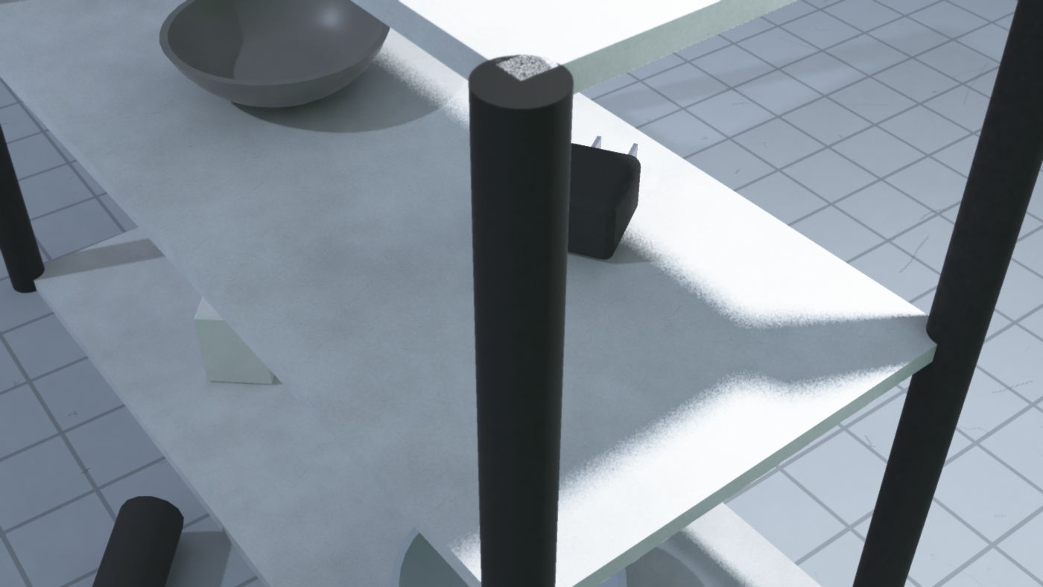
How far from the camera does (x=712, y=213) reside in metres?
0.416

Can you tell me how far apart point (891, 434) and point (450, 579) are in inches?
8.16

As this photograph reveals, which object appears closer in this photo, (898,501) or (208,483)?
(898,501)

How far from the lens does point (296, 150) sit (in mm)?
443

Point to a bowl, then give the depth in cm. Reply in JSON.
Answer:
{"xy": [271, 48], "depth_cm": 49.0}

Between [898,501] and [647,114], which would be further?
[647,114]

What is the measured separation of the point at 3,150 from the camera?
22.44 inches

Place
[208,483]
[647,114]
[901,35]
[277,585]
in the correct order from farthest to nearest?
[901,35], [647,114], [208,483], [277,585]

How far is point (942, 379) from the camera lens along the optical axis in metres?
0.373

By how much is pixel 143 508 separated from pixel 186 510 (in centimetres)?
3.4

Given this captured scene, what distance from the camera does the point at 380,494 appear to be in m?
0.511

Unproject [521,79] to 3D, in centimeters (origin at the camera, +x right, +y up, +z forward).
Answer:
(0.0, 3.4, 20.1)

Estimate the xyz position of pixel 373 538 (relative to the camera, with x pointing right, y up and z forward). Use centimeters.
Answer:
(-5.8, -9.6, 49.4)

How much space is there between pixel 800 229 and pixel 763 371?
315mm

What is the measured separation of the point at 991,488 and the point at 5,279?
1.538 ft

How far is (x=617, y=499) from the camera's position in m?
0.322

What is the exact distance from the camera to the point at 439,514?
31.8cm

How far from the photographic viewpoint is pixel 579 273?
392mm
